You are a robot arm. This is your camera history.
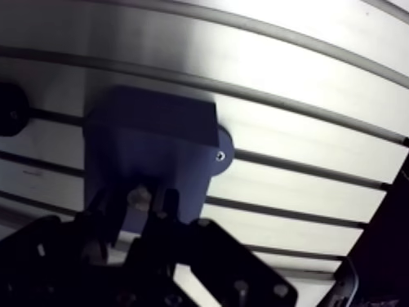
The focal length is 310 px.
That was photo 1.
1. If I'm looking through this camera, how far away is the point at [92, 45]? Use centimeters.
20.7 cm
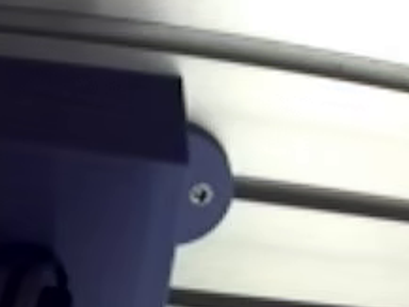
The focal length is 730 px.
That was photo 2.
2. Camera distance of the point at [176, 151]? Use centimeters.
18.4 cm
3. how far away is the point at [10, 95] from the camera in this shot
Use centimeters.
20.1 cm
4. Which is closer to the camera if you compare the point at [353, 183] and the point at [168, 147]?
The point at [168, 147]
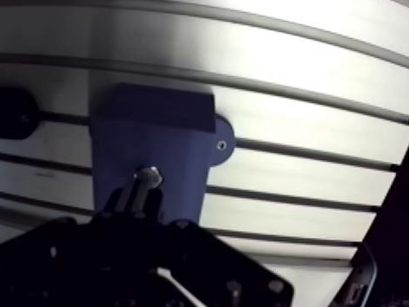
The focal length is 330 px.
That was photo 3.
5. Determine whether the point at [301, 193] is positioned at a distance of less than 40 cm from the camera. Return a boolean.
True
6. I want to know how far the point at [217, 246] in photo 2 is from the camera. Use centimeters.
26.7 cm
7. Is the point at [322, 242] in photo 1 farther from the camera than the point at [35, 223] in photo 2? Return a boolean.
True
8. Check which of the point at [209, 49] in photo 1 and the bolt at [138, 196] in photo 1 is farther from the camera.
The point at [209, 49] in photo 1
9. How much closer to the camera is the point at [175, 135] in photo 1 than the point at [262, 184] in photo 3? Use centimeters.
12.0 cm
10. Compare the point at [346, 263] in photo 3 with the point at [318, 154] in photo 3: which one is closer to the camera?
The point at [318, 154] in photo 3
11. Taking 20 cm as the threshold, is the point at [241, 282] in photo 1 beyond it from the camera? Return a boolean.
False
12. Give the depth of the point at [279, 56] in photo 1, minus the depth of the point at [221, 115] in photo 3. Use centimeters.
-4.9 cm
